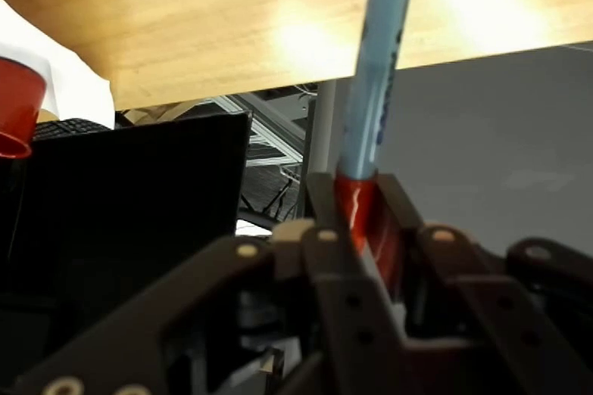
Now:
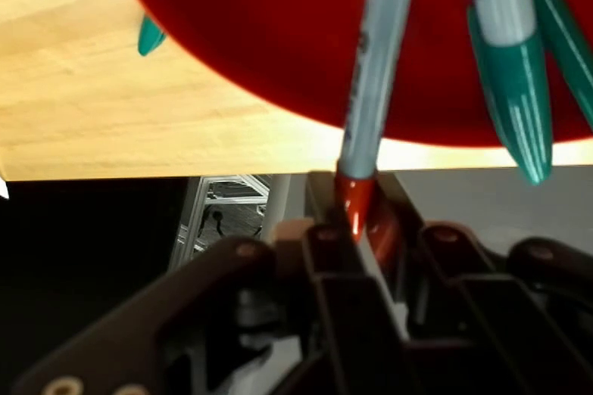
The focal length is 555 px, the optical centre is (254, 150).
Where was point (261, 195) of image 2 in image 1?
[286, 155]
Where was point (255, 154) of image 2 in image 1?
hidden
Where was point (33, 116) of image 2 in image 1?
[175, 30]
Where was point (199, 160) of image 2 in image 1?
[320, 63]
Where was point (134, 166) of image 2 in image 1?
[254, 77]
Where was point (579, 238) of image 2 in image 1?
out of view
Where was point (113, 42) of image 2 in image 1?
out of view
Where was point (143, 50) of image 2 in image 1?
out of view
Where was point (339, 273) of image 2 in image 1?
on the gripper
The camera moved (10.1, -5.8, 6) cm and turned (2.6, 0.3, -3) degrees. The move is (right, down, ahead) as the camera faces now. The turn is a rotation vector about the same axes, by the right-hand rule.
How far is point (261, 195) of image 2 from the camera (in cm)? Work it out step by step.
In image 1: (286, 155)
Lens distortion: small
With the camera's turn undone = (286, 155) rotated by (-2.6, -0.3, 3) degrees = (282, 182)
Shift in x = 282 - 261 = 21 px
Pixels from centre = 282 - 254 = 28 px
Depth = (focal length * move right - pixels from centre * move ahead) / shift = (555 * 10.1 - 28 * 6) / 21 = (5605.5 - 168) / 21 = 5437.5 / 21 = 258.9 cm
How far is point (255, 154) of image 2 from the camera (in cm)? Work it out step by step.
In image 1: hidden, so can't triangulate
Estimated depth ≈ 39.2 cm
